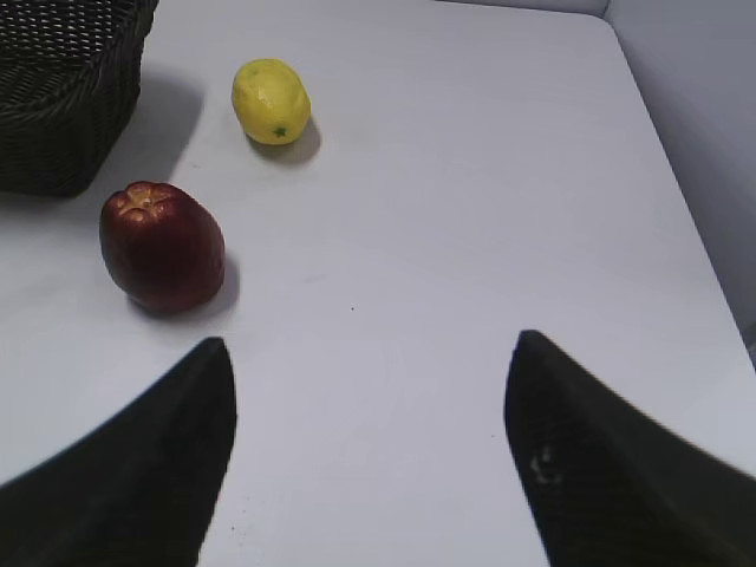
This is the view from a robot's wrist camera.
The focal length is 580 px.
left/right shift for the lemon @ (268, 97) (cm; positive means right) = -8
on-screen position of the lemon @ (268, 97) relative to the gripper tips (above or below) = above
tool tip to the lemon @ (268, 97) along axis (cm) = 37
